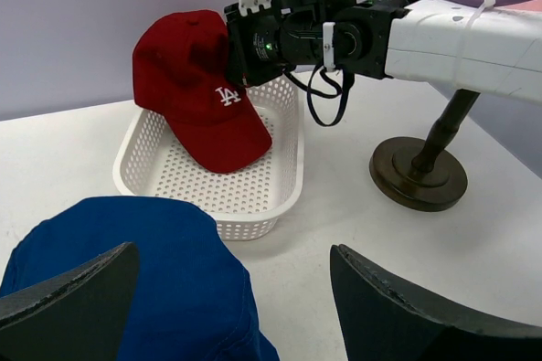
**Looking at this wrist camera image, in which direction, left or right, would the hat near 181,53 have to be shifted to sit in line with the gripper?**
Right.

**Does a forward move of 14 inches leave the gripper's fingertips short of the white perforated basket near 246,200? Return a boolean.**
False

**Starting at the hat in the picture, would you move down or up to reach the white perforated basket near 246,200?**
Down.

